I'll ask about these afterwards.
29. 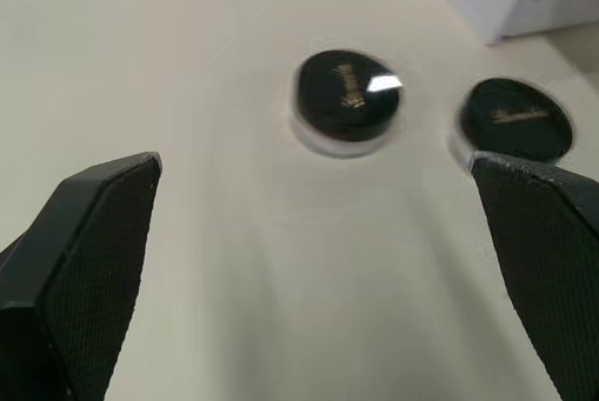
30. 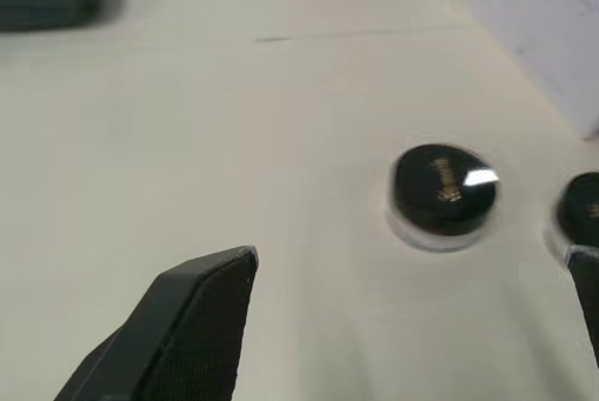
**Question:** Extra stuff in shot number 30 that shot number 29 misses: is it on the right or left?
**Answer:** Left.

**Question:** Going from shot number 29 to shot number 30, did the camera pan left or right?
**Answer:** Left.

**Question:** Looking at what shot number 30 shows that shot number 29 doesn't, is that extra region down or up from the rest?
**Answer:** Up.

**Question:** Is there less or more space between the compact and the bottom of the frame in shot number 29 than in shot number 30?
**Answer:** More.

